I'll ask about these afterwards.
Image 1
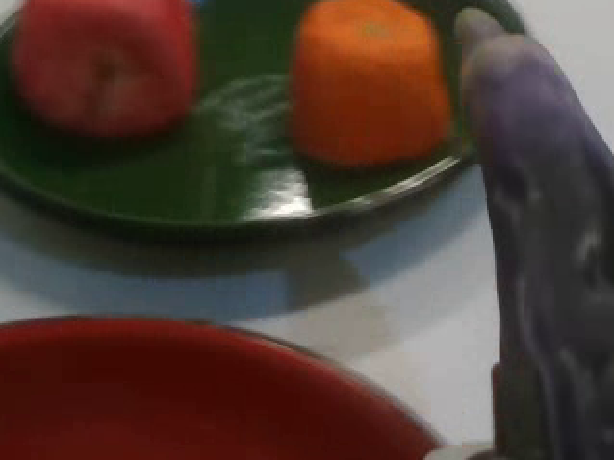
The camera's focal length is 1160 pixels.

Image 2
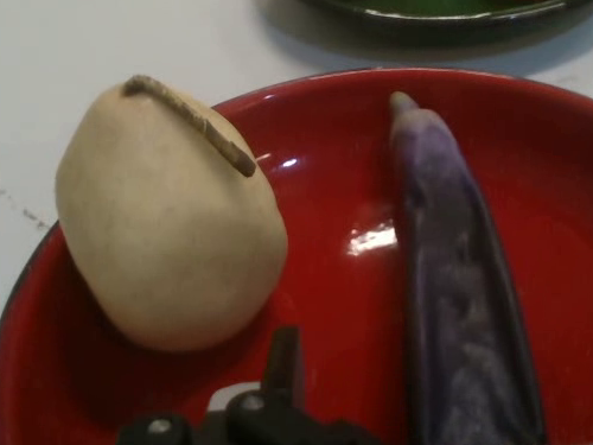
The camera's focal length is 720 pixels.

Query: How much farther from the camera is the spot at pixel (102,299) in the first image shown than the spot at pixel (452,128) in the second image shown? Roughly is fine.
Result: 10 centimetres
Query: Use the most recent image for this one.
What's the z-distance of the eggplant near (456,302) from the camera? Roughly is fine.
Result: 21 centimetres
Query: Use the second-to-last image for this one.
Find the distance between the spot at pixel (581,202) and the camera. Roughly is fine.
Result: 20 centimetres
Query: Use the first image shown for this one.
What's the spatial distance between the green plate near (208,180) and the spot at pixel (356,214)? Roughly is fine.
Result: 8 centimetres
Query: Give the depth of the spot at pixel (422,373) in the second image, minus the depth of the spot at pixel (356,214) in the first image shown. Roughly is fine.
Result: -19 centimetres
